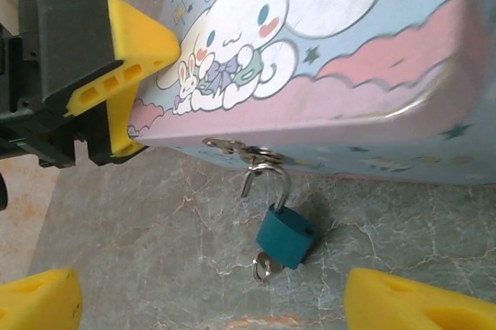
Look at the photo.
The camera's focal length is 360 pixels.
The straight-line distance between the gripper tips and the small teal-green padlock is 7.3 centimetres.
